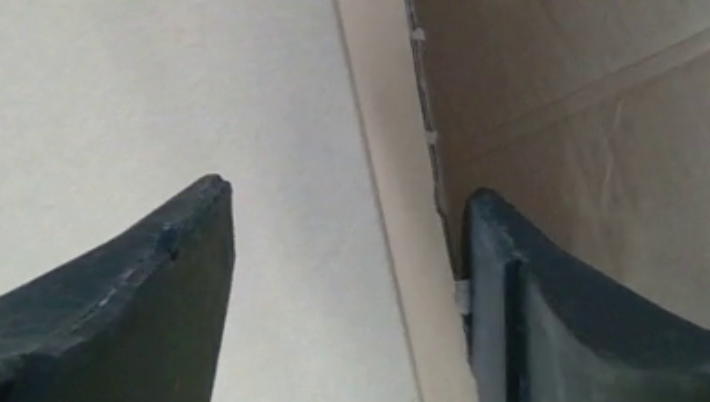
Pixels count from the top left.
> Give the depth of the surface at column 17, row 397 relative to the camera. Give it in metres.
approx. 0.07 metres
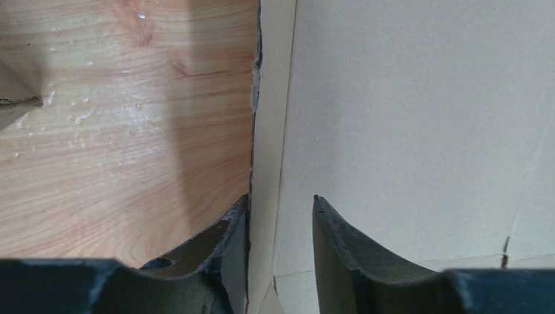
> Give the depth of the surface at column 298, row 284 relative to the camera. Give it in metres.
approx. 0.20 metres
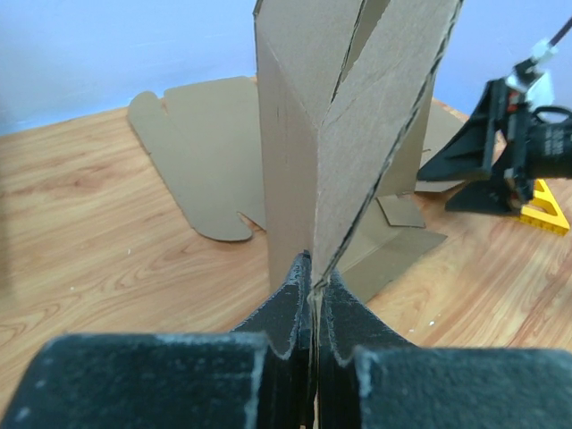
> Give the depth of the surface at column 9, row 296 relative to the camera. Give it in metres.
approx. 0.39 metres
